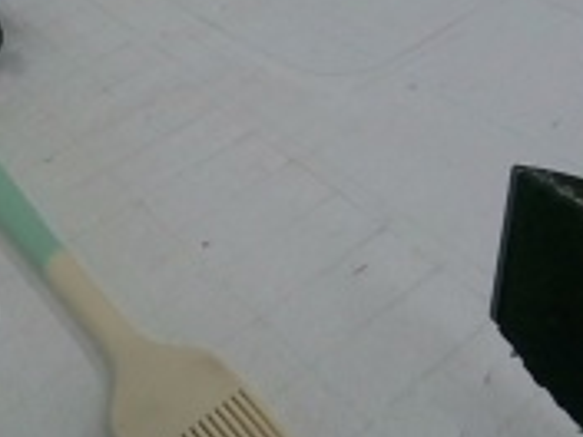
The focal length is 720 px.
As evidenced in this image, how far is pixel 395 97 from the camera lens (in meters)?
0.258

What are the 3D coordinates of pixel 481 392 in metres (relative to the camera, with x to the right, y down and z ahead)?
(0.043, 0.041, 0.181)

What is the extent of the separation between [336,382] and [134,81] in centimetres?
14.5

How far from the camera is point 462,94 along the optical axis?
258 millimetres

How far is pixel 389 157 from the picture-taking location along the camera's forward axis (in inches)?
9.32

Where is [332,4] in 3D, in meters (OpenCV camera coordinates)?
(0.016, -0.089, 0.301)

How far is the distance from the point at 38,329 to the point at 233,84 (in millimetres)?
119

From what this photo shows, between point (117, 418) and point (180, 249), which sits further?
point (180, 249)

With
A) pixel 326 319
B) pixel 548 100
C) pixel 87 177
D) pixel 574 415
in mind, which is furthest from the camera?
pixel 548 100

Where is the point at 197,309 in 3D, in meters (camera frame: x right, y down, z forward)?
(-0.026, 0.025, 0.196)

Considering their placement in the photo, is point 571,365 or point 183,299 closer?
point 571,365

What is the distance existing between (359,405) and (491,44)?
0.520ft

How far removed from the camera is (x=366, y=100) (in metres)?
0.256

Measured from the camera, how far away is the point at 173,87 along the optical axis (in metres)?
0.265

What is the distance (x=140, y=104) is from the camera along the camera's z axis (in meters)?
0.258

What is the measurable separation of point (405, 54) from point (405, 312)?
0.117 meters

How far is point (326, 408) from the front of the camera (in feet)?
0.581

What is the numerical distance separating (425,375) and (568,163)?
90mm

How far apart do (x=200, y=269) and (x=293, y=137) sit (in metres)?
0.063

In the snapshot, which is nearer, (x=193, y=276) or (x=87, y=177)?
(x=193, y=276)

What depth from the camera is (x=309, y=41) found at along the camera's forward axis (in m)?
0.283

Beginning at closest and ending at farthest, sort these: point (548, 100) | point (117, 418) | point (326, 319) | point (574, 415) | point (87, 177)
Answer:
point (574, 415) → point (117, 418) → point (326, 319) → point (87, 177) → point (548, 100)

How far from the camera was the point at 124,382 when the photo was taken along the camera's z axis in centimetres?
18.0
